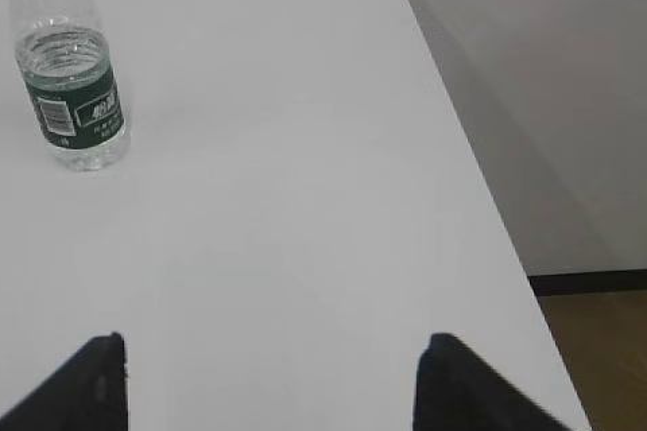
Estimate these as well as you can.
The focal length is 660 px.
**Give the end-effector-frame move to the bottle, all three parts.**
0.125m left, then 0.010m up, then 0.332m forward.

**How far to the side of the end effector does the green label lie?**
0.122m left.

